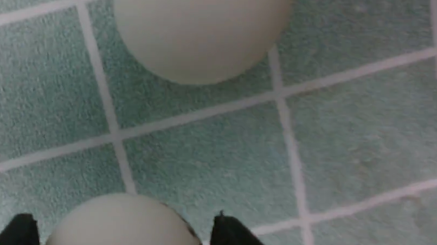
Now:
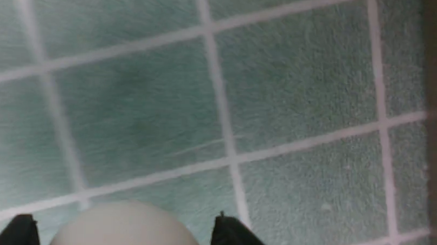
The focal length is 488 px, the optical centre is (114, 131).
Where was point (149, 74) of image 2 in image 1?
out of view
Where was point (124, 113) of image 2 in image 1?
out of view
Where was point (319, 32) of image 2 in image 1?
out of view
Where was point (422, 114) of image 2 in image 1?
out of view
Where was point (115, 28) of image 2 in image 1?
out of view
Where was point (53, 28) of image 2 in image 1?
out of view
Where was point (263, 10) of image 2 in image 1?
out of view
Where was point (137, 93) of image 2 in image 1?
out of view
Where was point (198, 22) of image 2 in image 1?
out of view
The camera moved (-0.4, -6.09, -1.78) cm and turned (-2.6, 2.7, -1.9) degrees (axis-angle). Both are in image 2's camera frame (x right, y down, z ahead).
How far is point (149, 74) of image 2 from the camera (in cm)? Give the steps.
Same point in image 1: out of view, so can't triangulate
Depth by eye ~ 14.0 cm
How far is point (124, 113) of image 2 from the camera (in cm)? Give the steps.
Same point in image 1: out of view, so can't triangulate
Depth by eye ~ 14.3 cm
